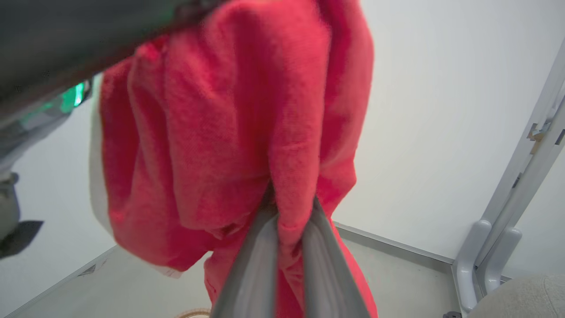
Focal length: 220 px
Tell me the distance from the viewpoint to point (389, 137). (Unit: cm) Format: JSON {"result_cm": 55.5}
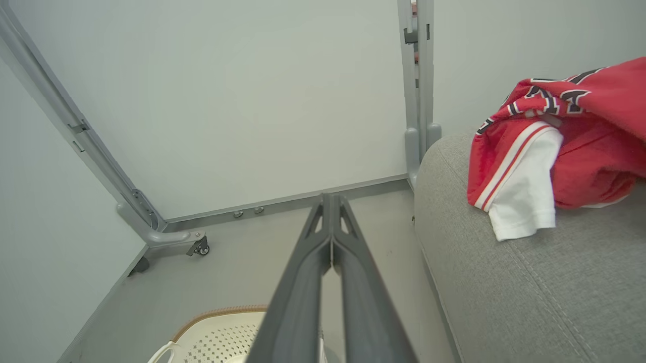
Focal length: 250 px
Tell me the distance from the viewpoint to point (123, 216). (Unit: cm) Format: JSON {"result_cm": 73.0}
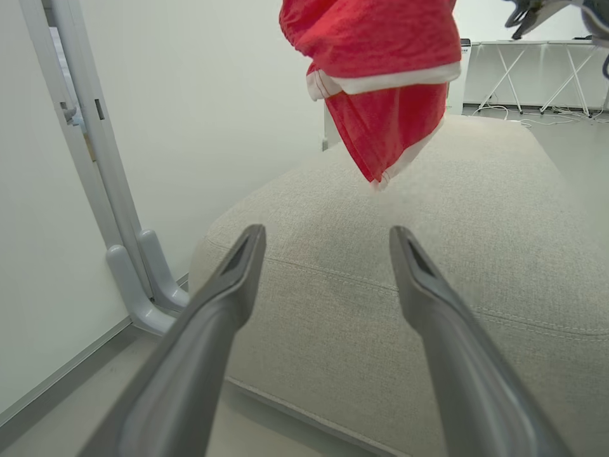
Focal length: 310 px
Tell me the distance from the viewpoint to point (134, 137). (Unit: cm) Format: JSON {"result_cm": 57.4}
